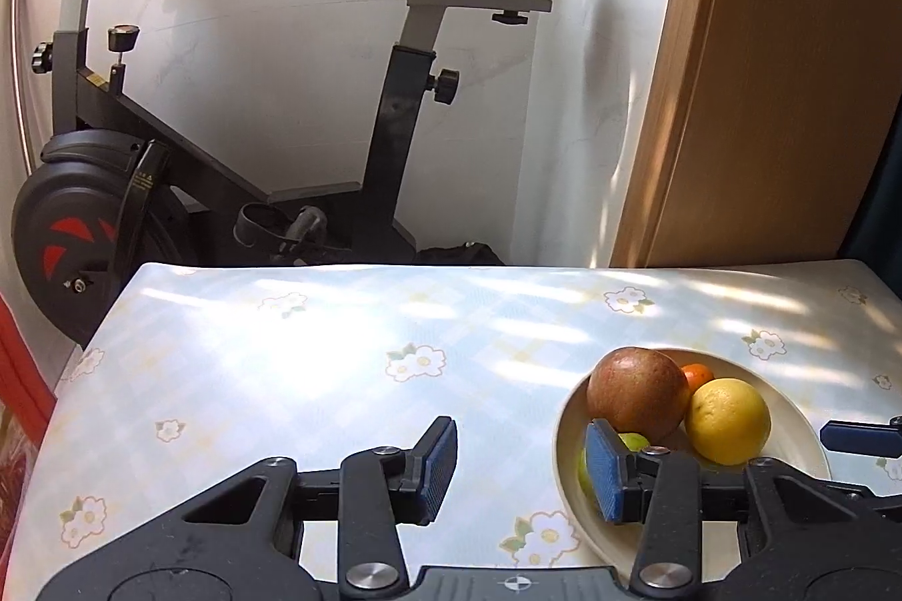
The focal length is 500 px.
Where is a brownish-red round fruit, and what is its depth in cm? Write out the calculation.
Pixel: (637, 388)
Edges: (590, 375), (686, 408)
Size in pixels = sqrt((686 - 590)^2 + (408 - 375)^2) = 102 px
True size ≈ 6.4 cm
Distance = focal length * true size / size in pixels = 500 * 6.4 / 102 = 31.4 cm
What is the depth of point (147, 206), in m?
0.607
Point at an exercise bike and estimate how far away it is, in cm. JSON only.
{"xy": [100, 210], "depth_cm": 59.0}
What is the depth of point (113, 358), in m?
0.315
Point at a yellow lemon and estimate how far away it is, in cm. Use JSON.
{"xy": [726, 420], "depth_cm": 28.2}
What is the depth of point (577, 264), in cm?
75.8
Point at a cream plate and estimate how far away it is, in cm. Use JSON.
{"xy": [793, 442], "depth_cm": 31.6}
